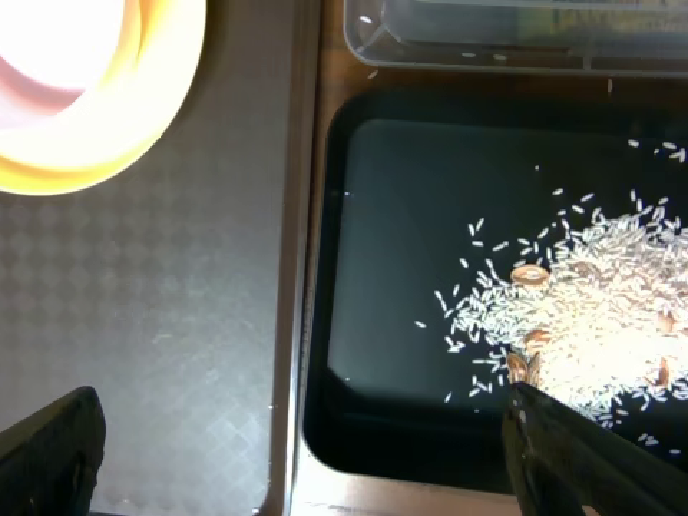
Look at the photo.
In the image from the wrist camera, what shift lines the gripper up on the black tray located at x=436, y=155? Answer in a sentence.
=> I'd say 7.3 centimetres right and 1.9 centimetres up.
I want to know how far the bowl located at x=175, y=42 is from the camera. Tell me briefly.
=> Around 23.4 centimetres.
Shift the hand to face the bowl located at x=175, y=42: how much over and up or down? Tell me briefly.
=> 6.1 centimetres left and 7.2 centimetres up, then it's aligned.
What depth would a depth sensor at the camera report for the black tray located at x=436, y=155? Tell me briefly.
=> Estimated at 24.0 centimetres.
